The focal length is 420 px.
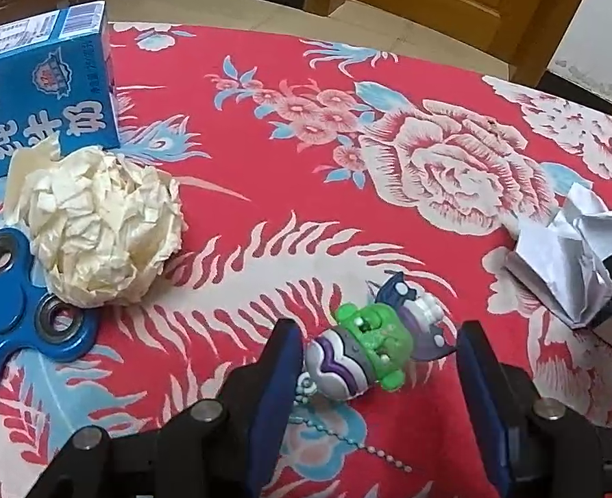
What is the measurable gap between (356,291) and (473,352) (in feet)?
0.22

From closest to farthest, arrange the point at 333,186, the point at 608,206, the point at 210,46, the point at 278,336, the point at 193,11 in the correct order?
1. the point at 278,336
2. the point at 333,186
3. the point at 608,206
4. the point at 210,46
5. the point at 193,11

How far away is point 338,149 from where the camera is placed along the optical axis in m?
0.21

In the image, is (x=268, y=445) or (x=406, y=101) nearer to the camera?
(x=268, y=445)

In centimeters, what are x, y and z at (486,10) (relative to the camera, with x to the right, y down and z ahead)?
(71.1, -98.8, 142.2)

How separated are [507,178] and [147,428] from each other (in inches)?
8.38

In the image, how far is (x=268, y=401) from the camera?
92 millimetres

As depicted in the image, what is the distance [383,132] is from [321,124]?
34 millimetres

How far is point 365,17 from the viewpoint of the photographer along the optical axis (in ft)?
5.12

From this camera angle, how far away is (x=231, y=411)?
0.09 metres

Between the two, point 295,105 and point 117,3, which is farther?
point 117,3

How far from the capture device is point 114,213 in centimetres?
11.3

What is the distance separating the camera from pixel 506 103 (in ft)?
0.87

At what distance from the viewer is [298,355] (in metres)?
0.12

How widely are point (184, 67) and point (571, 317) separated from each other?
25.4cm

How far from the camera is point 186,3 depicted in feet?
4.83

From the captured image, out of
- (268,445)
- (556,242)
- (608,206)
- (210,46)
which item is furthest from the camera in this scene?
(210,46)

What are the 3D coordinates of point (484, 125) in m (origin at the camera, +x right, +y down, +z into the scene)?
(0.112, -0.078, 0.242)

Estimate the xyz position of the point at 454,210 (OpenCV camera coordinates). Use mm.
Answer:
(72, -19, 194)

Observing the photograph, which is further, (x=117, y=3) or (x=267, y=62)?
(x=117, y=3)

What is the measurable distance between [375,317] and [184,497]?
0.245ft

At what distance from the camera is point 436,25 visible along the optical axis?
62.32 inches

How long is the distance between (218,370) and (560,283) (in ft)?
0.46
